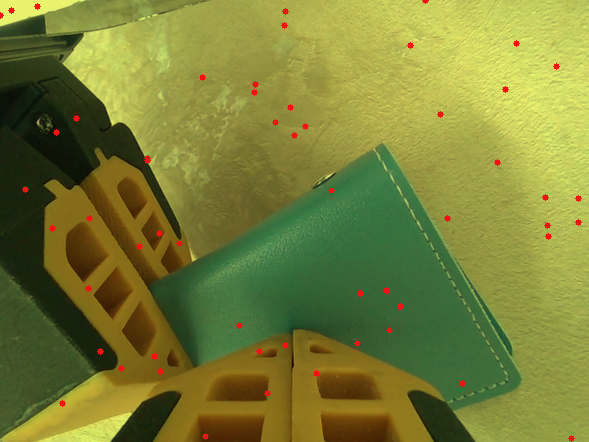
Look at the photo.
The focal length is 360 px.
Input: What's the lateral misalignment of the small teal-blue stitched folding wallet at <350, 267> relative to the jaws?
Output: Just about 1.2 centimetres to the right.
